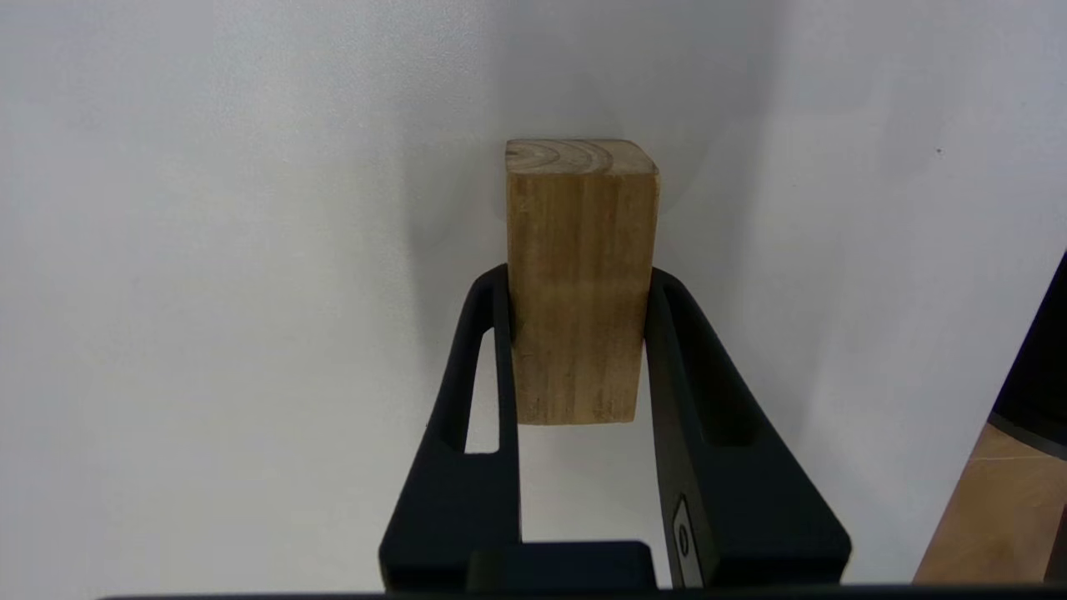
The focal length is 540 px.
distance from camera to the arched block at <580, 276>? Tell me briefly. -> It's 4.1 inches away.
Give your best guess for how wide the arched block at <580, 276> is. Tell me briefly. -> 1.1 inches, roughly.
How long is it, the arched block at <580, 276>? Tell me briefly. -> 2.5 inches, roughly.
